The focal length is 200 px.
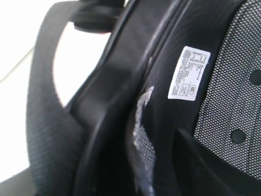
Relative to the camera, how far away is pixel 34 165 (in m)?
0.067

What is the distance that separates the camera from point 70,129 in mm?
73

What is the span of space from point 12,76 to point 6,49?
0.096 ft

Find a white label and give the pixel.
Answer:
(189,73)

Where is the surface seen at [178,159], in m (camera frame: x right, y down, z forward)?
(0.025, 0.037, 0.107)

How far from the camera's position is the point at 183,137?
10.3 centimetres

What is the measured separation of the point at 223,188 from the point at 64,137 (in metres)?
0.054

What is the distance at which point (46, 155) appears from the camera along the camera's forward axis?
0.068 metres

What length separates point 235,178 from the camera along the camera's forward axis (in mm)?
69

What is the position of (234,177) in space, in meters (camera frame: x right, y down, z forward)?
(0.036, 0.030, 0.070)

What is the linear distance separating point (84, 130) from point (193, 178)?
0.167ft

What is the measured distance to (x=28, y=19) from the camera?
0.191m

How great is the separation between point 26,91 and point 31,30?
0.059 m

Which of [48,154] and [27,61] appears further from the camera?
[27,61]

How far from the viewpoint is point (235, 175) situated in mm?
72

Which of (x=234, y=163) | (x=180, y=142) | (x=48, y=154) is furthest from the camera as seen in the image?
(x=234, y=163)

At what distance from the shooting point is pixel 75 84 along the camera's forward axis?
0.201 metres

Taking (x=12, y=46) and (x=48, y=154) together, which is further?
(x=12, y=46)
